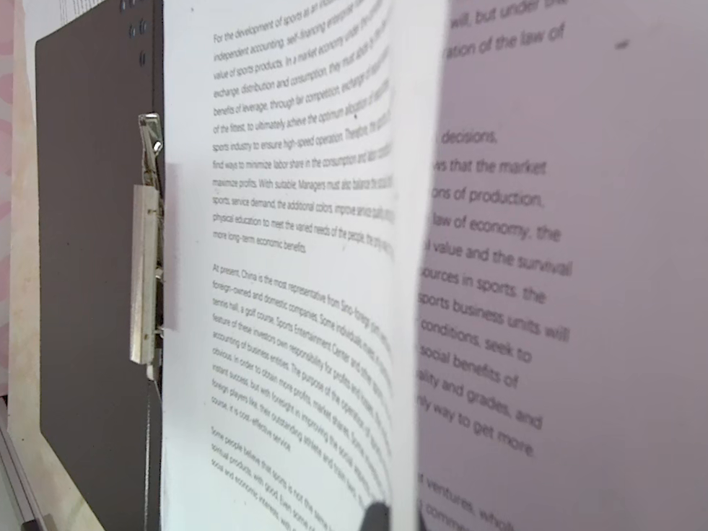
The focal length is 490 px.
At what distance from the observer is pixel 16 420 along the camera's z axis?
535 mm

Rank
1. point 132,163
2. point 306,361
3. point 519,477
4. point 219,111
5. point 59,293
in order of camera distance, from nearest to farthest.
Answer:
point 519,477
point 306,361
point 219,111
point 132,163
point 59,293

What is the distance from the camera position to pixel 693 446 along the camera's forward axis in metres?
0.082

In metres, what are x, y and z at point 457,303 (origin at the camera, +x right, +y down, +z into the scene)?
(0.026, 0.009, 0.118)

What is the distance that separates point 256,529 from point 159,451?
87 mm

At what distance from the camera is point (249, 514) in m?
0.195

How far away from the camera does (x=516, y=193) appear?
0.343ft

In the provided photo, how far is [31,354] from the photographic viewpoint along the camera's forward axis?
1.560ft

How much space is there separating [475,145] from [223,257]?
11.7cm

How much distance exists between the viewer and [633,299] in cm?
8.8

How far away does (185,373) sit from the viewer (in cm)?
22.1

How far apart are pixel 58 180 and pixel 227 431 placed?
27.5 cm

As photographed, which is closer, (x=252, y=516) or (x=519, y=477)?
(x=519, y=477)

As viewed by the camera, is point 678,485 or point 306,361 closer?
point 678,485

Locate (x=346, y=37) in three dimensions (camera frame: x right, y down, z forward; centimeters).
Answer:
(-0.2, -6.4, 14.4)

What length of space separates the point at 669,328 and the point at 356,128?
94 millimetres

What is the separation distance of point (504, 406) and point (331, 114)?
0.094m

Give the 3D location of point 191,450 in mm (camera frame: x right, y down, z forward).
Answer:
(-71, 77, 225)

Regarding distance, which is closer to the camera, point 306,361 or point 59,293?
point 306,361

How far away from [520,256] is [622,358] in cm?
2.8

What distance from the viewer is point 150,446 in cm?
26.4

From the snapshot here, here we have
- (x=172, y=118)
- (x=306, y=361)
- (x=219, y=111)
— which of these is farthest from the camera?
(x=172, y=118)

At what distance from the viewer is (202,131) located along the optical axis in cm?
20.0
